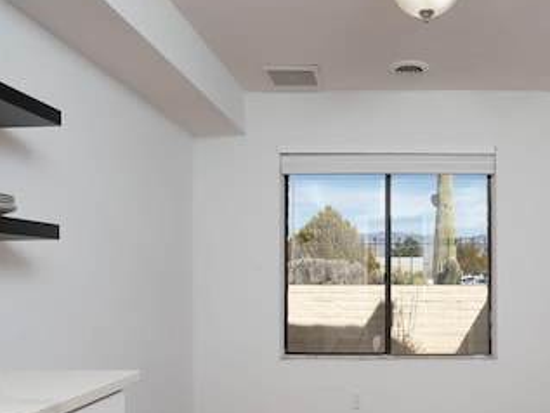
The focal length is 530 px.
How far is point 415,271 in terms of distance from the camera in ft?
12.1

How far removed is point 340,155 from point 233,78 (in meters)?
0.85

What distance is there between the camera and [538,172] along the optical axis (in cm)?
346

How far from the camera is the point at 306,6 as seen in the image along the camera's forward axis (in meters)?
2.63

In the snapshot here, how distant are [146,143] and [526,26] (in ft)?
6.98

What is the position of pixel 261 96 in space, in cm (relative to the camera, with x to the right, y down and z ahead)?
(-6, -75, 392)

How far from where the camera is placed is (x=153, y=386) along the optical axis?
3159 millimetres

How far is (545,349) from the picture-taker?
329 centimetres

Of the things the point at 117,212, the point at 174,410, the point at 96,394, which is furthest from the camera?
the point at 174,410

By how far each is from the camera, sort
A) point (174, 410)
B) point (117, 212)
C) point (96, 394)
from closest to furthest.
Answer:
1. point (96, 394)
2. point (117, 212)
3. point (174, 410)

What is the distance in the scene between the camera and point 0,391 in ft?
4.55

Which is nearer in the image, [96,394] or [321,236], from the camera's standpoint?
[96,394]

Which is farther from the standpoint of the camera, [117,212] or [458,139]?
[458,139]

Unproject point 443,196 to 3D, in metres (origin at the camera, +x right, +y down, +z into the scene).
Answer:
(1.20, -0.07, 3.69)

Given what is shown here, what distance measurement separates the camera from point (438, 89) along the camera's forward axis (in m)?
3.63

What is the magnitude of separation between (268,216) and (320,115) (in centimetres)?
79

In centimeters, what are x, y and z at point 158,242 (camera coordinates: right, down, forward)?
(-65, 22, 334)

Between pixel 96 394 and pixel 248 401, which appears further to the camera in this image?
pixel 248 401

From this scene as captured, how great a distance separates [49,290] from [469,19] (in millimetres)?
2241

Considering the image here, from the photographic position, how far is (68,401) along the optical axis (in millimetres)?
1268

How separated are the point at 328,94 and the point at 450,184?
3.47 feet

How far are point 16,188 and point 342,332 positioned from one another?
7.44 ft

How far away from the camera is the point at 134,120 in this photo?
3.11m
